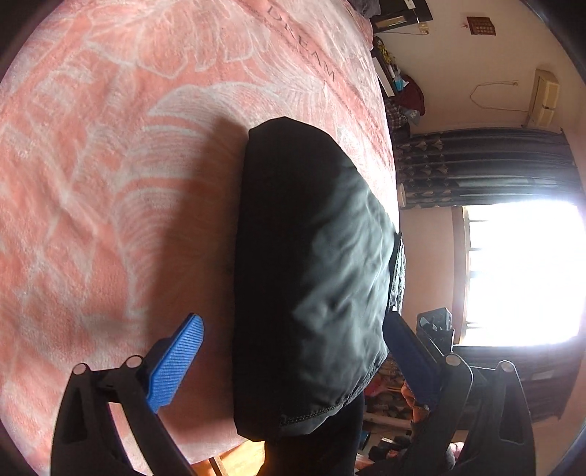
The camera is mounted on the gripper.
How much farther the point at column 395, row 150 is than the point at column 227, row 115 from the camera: 219 centimeters.
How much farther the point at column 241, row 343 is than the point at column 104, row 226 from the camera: 6 centimeters.
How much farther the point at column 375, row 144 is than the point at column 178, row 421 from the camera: 41 centimeters.
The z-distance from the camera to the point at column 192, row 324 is 10 centimeters.
